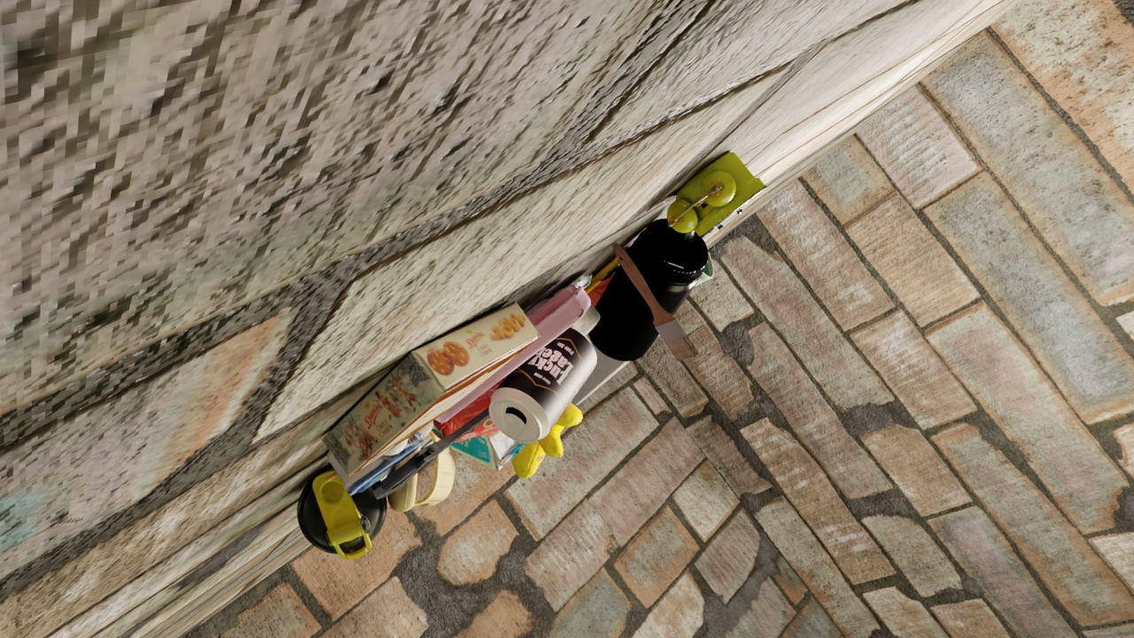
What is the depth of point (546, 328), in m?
0.85
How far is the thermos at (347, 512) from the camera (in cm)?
95.8
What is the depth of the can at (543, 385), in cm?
87.3
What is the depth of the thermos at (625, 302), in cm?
95.5
